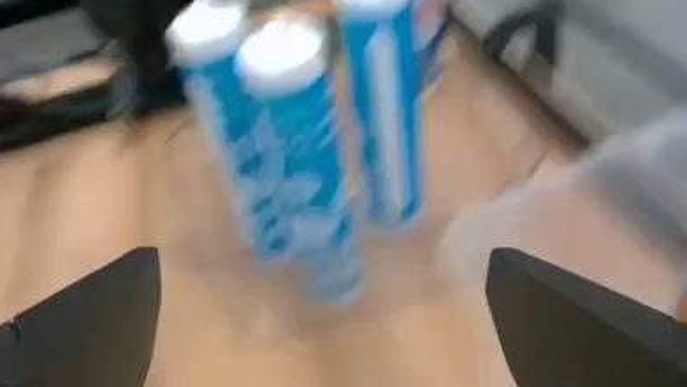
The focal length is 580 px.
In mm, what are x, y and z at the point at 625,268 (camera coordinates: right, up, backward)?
(202, -54, -445)

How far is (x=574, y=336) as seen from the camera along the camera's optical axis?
0.086 m

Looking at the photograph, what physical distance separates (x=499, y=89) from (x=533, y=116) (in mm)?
54

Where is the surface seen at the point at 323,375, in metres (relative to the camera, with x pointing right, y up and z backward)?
(-0.015, -0.128, -0.409)

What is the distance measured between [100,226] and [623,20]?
7.034 feet

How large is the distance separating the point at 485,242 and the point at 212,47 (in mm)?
267

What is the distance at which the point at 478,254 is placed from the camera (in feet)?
1.539

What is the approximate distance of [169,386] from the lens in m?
0.416

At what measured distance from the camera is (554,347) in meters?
0.090

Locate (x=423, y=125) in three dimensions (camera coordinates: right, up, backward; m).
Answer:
(0.078, 0.069, -0.593)

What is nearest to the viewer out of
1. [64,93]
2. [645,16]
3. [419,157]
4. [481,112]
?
[419,157]

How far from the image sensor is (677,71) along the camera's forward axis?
1.924 meters

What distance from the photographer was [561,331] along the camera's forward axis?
0.088 m

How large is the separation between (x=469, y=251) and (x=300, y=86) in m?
0.230

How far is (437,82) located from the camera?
63.9cm

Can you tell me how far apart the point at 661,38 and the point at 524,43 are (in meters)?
1.701

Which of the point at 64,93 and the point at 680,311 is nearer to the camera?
the point at 680,311

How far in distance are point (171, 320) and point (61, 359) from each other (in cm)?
41.8

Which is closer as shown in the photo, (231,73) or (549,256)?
(231,73)

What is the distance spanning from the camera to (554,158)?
0.535 meters

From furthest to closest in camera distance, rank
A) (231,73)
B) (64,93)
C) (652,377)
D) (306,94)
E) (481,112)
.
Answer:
(64,93) → (481,112) → (231,73) → (306,94) → (652,377)

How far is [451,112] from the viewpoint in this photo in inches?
23.64

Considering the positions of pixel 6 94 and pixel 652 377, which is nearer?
pixel 652 377
